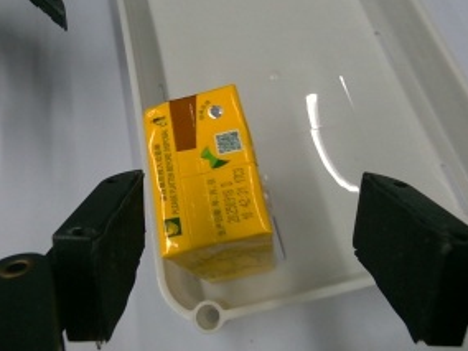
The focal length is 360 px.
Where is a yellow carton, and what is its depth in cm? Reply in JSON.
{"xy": [215, 223], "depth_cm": 12.7}
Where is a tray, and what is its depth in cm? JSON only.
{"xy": [322, 40], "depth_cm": 28.5}
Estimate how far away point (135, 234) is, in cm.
9.0
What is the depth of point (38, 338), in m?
0.050
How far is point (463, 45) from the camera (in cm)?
27.2
